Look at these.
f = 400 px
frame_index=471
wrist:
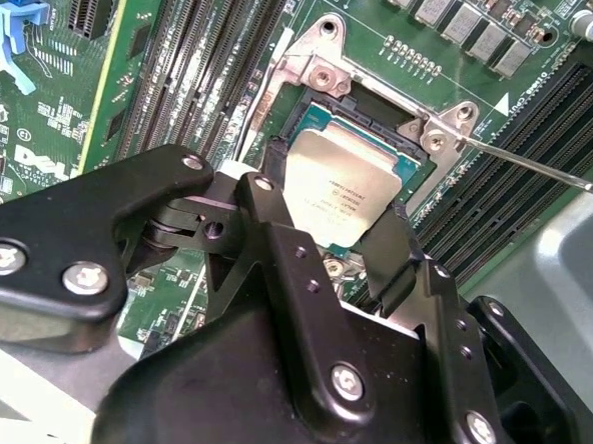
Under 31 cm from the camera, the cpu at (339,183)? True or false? true
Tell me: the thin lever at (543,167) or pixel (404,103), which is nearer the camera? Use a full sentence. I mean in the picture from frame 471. From the camera's viewpoint, the closer of the thin lever at (543,167) and pixel (404,103) is the thin lever at (543,167).
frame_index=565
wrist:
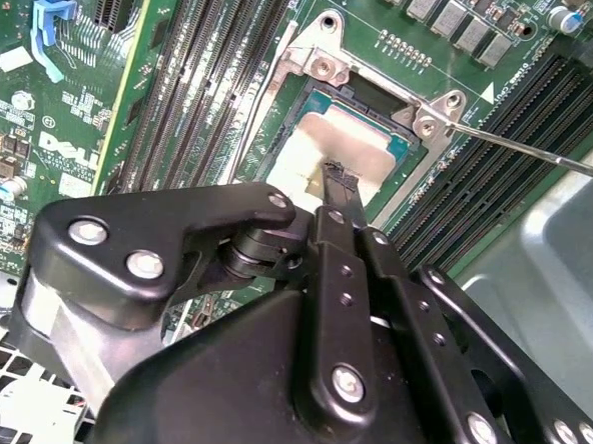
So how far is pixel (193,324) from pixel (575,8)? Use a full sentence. The direct distance between pixel (193,324) and pixel (575,8) works out to 22.2 cm.
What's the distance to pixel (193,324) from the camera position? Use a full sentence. The camera sees pixel (193,324) at a depth of 22.6 cm.
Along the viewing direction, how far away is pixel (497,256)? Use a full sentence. From the viewpoint of this photo, pixel (497,256) is 18.6 cm away.
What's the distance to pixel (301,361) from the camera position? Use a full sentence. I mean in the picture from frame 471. Pixel (301,361) has a depth from the camera of 6.4 cm.
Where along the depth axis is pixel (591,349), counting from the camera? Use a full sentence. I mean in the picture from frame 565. Along the camera's viewing axis, pixel (591,349) is 13.3 cm out.
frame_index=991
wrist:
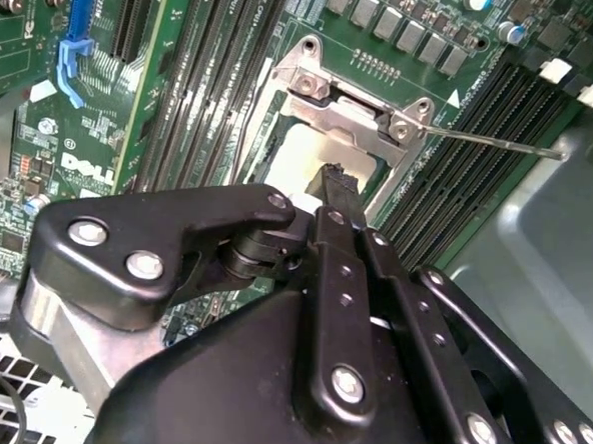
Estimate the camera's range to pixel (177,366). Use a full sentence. Pixel (177,366) is at a depth of 6.1 cm.
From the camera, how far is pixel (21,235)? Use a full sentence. The distance from the camera to pixel (21,235) is 21.6 cm.
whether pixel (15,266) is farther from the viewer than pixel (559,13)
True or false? true
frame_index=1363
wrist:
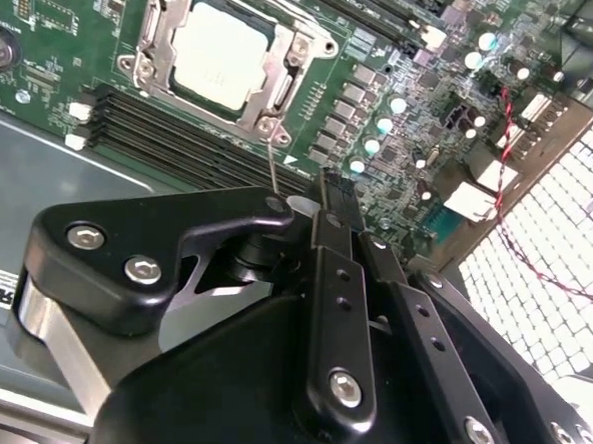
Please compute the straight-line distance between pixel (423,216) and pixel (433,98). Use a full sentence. Taking depth into account, pixel (423,216) and pixel (433,98) are 7.5 cm apart.
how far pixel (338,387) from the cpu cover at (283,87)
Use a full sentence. The distance of pixel (338,387) from the cpu cover at (283,87) is about 17.2 cm.
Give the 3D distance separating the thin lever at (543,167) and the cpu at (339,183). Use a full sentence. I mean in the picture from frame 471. Measured in 3D, the distance from the thin lever at (543,167) to the cpu at (339,183) is 6.6 cm.
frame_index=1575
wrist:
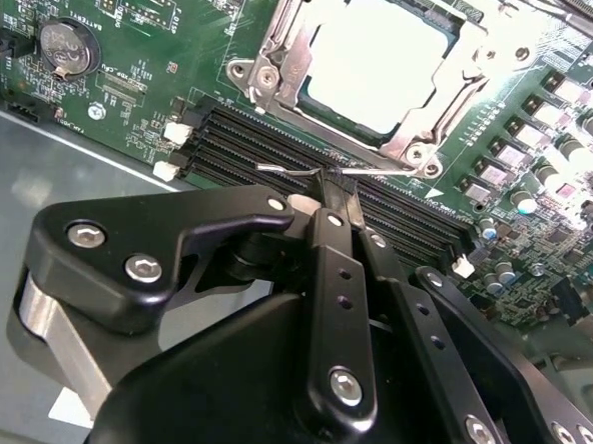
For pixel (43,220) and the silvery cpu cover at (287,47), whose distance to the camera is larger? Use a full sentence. Of the two, pixel (43,220) and the silvery cpu cover at (287,47), the farther is the silvery cpu cover at (287,47).
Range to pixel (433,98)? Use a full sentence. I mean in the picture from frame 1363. The camera is separated from pixel (433,98) by 20.7 cm.
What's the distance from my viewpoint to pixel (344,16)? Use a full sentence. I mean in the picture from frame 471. Pixel (344,16) is at a depth of 12.2 cm.
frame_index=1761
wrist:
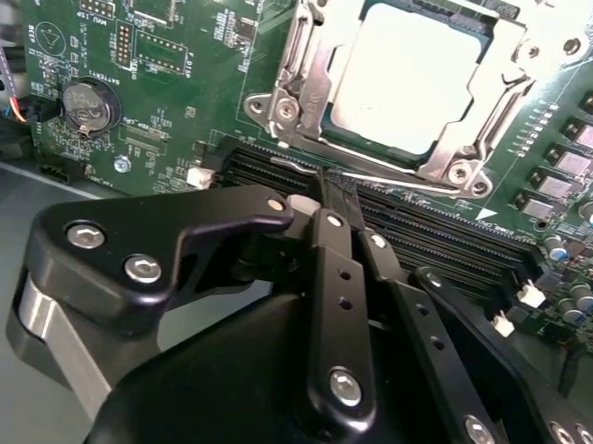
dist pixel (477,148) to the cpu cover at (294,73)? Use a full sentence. Taking depth into account, pixel (477,148) and the cpu cover at (294,73) are 7.2 cm apart.
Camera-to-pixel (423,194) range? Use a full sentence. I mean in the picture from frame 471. Pixel (423,194) appears at a camera distance of 15.7 cm.
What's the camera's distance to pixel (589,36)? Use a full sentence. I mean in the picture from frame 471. In camera coordinates, pixel (589,36) has a depth of 11.6 cm.
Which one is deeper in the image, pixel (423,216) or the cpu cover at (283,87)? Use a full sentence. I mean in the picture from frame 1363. Comparing how far the cpu cover at (283,87) and pixel (423,216) are from the camera, the farther is pixel (423,216).
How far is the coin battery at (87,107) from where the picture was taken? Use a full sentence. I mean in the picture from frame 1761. The distance from the camera to the coin battery at (87,107) is 15.9 cm.
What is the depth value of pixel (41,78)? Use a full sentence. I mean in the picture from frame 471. From the lens, pixel (41,78) is about 13.7 cm away.
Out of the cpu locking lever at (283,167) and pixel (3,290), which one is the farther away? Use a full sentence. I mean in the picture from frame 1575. Between the cpu locking lever at (283,167) and pixel (3,290), the object deeper in the scene is the cpu locking lever at (283,167).
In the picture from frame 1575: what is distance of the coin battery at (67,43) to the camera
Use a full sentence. The photo places the coin battery at (67,43) at a depth of 15.6 cm.
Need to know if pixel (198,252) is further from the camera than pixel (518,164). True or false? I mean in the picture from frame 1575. false
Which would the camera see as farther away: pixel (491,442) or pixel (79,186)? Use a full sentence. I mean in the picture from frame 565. When pixel (491,442) and pixel (79,186) are compared by camera distance, the farther is pixel (79,186).
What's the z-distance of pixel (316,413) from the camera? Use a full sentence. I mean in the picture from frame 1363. Pixel (316,413) appears at a camera distance of 6.1 cm.
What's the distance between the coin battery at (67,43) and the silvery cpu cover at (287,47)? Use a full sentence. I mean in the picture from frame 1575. A string stretched from the coin battery at (67,43) to the silvery cpu cover at (287,47) would measure 8.9 cm.
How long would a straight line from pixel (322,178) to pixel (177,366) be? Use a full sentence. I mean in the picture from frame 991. The direct distance between pixel (322,178) and pixel (177,366) works out to 10.7 cm.
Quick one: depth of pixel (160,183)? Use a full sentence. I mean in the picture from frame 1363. Relative to the camera, pixel (160,183) sits at a depth of 25.3 cm.
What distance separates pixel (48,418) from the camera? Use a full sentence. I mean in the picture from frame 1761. The depth of pixel (48,418) is 10.9 cm.
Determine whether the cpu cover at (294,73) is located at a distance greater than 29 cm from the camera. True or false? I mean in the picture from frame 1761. false
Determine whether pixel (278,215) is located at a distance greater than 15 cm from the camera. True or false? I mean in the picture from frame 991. false
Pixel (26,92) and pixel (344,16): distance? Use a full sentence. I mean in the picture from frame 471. The real-world distance between pixel (26,92) and pixel (344,16) is approximately 10.2 cm.
